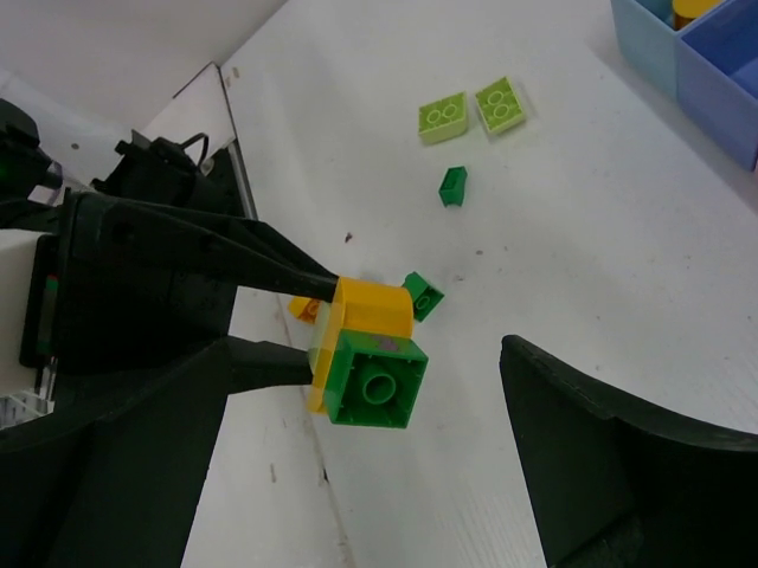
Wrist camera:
Q1. In a depth map from this camera where larger values mean farther, would the dark green lego at (424,296) have a larger value than the green brick at (374,378)?
A1. yes

Q2. To move the periwinkle bin at (717,47) to the centre of the picture, should it be slid right or left?
A2. left

Q3. Would shoving the periwinkle bin at (717,47) leftward bring it closer to the middle of the picture?
A3. yes

